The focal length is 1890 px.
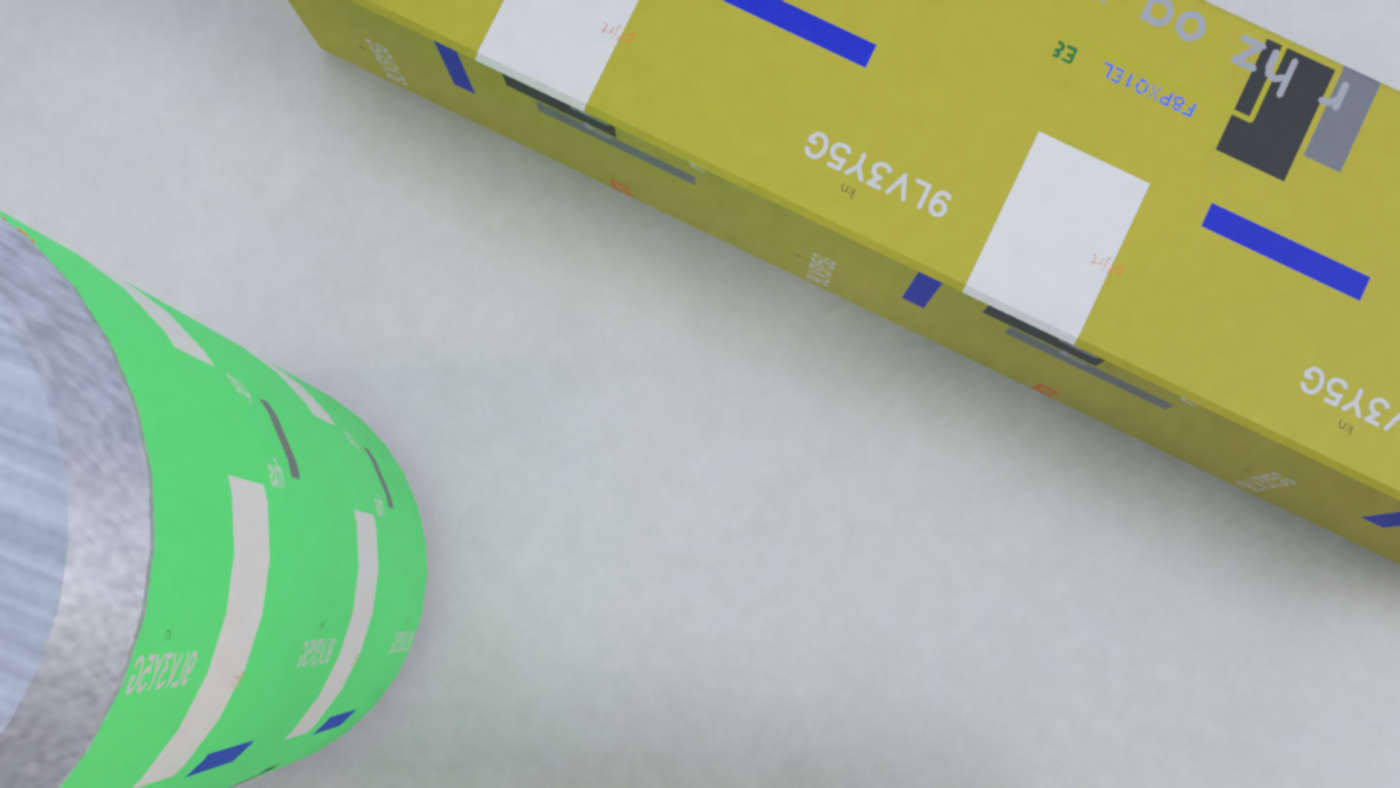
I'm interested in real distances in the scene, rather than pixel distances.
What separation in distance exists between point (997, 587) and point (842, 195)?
64 mm

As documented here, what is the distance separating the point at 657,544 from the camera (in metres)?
0.253

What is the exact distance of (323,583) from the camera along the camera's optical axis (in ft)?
0.593

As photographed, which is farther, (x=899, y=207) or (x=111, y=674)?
(x=899, y=207)

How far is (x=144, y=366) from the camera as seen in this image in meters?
0.132

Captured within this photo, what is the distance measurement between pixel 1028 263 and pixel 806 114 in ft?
0.101

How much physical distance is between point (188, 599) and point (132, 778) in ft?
0.055

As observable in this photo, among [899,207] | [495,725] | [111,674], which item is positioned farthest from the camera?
[495,725]

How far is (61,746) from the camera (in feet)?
0.397

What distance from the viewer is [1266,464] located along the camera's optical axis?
231 mm

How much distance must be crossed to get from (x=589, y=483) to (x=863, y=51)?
0.070m

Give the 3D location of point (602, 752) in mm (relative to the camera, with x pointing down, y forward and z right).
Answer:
(47, 250, -13)

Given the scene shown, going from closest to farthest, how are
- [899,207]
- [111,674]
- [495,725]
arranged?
[111,674]
[899,207]
[495,725]

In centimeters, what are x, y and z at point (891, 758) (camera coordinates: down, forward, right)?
(4.8, 25.0, 2.5)

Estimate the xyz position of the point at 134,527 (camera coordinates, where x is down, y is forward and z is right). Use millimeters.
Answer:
(9, 123, -37)

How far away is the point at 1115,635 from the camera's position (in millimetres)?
252

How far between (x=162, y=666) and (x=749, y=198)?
110mm

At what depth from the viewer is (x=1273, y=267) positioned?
218 millimetres

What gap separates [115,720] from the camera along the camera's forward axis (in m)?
0.126

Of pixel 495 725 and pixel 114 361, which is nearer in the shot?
pixel 114 361

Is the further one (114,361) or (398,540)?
(398,540)

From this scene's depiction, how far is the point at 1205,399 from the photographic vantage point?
0.710 feet

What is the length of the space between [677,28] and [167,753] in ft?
0.361
